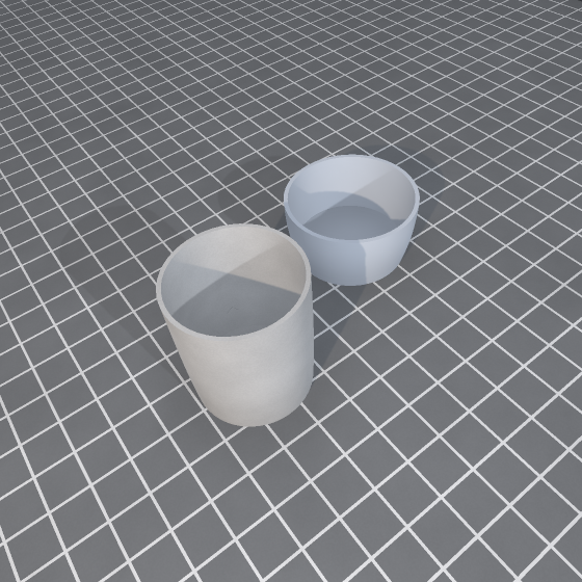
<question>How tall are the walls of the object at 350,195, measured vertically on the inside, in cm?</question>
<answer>3.7 centimeters</answer>
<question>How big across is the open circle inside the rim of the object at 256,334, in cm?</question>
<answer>6.3 centimeters</answer>
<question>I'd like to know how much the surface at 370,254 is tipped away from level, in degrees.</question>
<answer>86 deg</answer>
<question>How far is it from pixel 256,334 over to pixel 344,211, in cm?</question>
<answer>17.4 centimeters</answer>
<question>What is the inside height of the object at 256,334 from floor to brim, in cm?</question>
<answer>7.6 centimeters</answer>
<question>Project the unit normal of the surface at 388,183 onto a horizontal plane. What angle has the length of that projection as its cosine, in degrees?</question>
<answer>5 deg</answer>
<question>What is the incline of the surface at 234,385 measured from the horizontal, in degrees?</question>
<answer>89 deg</answer>
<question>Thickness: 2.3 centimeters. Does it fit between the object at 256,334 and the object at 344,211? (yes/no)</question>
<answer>Yes</answer>
